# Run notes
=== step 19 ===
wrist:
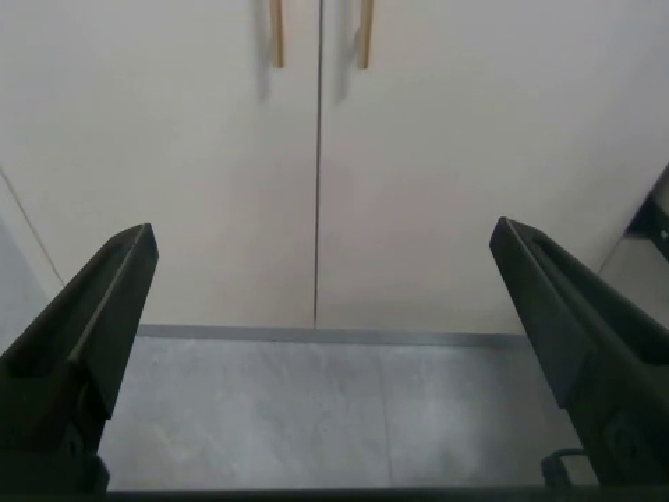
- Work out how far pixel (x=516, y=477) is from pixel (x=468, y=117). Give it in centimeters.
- 56.6 centimetres
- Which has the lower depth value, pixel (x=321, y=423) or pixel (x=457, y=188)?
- pixel (x=457, y=188)
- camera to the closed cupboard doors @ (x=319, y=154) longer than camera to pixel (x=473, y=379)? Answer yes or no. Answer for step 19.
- no
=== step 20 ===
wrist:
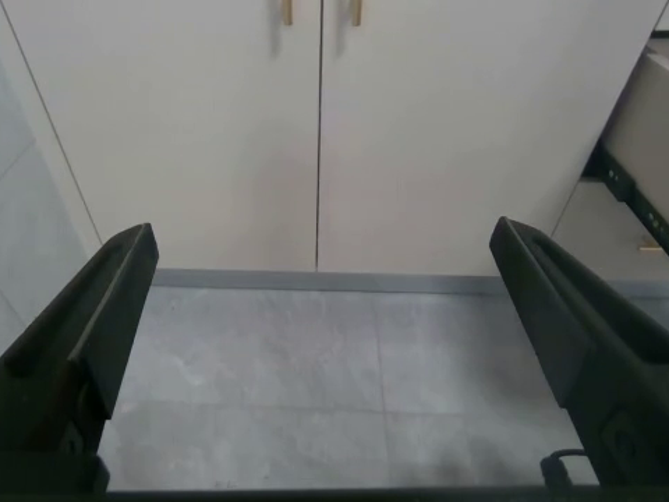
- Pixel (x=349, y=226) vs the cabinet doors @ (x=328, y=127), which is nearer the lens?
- the cabinet doors @ (x=328, y=127)
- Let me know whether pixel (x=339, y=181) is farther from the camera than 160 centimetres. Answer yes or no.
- no
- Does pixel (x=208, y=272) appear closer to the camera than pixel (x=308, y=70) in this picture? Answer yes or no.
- no
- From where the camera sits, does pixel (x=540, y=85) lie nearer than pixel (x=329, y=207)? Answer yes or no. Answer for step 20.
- yes
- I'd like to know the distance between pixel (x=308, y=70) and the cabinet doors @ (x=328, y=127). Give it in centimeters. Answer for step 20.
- 8.9 centimetres
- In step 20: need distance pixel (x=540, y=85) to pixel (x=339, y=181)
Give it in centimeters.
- 30.5 centimetres
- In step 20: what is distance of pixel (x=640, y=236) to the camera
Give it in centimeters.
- 82.5 centimetres
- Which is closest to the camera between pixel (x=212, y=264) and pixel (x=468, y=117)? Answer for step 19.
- pixel (x=468, y=117)
